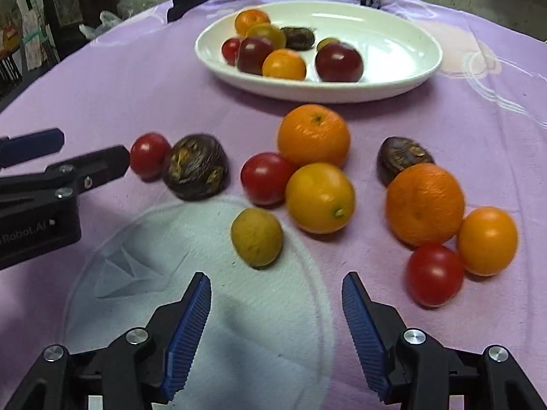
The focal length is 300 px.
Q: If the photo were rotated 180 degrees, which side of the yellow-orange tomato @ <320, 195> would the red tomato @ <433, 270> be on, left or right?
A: left
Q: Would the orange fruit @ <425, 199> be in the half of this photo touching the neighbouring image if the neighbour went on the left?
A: no
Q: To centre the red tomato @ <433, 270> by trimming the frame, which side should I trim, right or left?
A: left
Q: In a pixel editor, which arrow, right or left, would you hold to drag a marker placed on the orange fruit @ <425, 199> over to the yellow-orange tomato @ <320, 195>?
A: left
